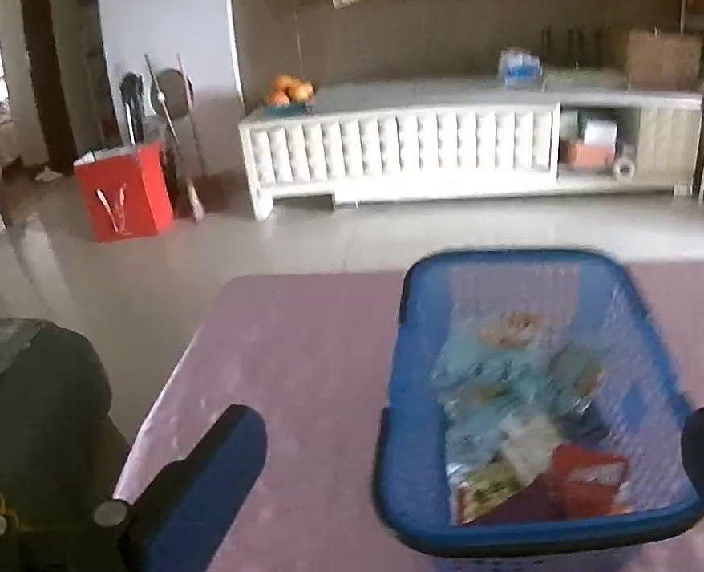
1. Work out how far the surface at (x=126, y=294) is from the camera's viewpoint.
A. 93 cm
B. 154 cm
B
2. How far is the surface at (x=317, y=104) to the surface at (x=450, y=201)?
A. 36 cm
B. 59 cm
B
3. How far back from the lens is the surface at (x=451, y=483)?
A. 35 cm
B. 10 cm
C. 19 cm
A
